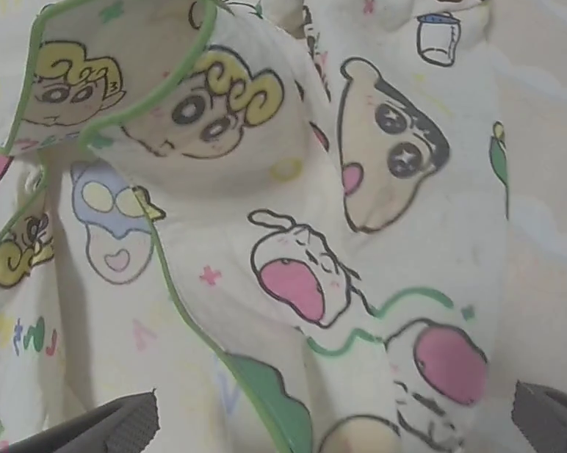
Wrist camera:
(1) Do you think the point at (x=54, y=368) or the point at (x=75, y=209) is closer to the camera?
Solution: the point at (x=54, y=368)
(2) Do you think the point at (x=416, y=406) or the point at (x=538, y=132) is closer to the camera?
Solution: the point at (x=416, y=406)
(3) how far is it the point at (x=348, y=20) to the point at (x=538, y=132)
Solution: 9.9 cm
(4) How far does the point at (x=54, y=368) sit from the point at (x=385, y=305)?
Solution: 11.3 cm
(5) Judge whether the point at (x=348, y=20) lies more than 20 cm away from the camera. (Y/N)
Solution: N
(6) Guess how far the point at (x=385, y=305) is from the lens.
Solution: 11.6 cm
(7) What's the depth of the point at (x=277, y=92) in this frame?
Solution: 11.3 cm
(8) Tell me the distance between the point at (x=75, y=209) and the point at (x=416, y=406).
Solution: 13.7 cm
